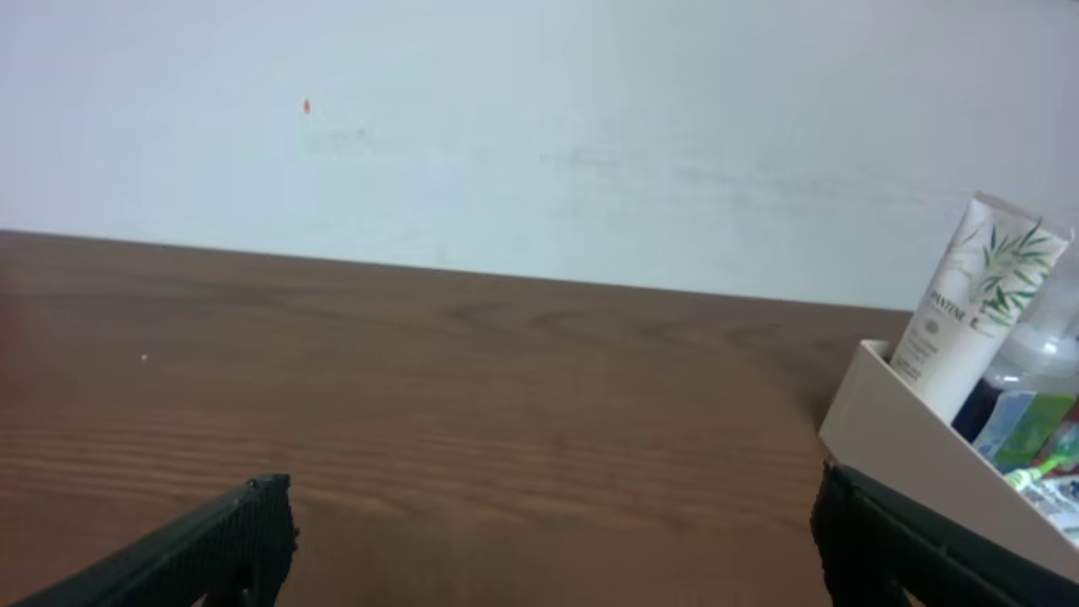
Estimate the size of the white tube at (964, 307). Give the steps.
Real size ≈ 12.4 cm
Edge pixels: (912, 388), (1026, 212)
Size in the image = √((1026 - 912)² + (388 - 212)²) = 210 px
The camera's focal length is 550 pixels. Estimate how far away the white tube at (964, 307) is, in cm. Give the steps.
Distance from the camera = focal length × real size / size in the image = 550 × 12.4 / 210 = 32.5 cm
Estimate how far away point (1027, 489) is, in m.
0.372
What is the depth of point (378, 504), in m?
0.337
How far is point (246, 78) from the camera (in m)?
0.534
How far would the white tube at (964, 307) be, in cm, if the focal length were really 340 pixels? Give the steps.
Distance from the camera = focal length × real size / size in the image = 340 × 12.4 / 210 = 20.1 cm
